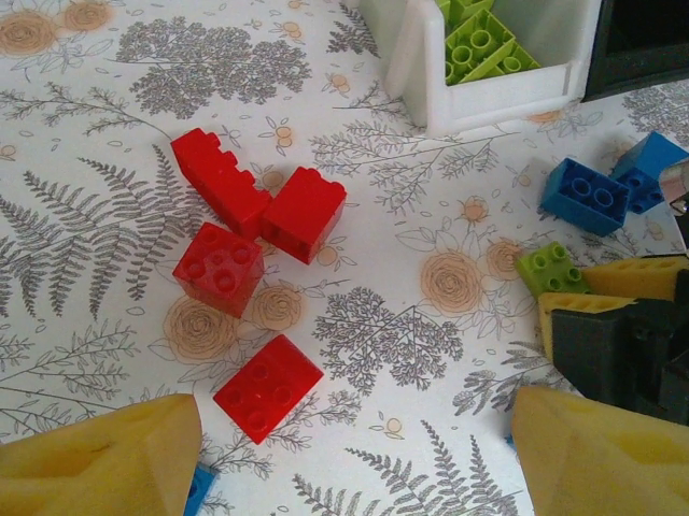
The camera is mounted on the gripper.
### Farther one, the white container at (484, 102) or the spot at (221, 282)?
My answer is the white container at (484, 102).

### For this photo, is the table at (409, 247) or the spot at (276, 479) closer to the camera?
The spot at (276, 479) is in front.

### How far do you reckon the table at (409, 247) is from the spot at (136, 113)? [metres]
It comes to 0.196 metres.

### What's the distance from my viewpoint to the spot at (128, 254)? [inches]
Somewhere near 9.3 inches.

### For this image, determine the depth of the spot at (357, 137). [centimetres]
Roughly 28.7 centimetres.

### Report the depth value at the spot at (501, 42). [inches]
11.3 inches.

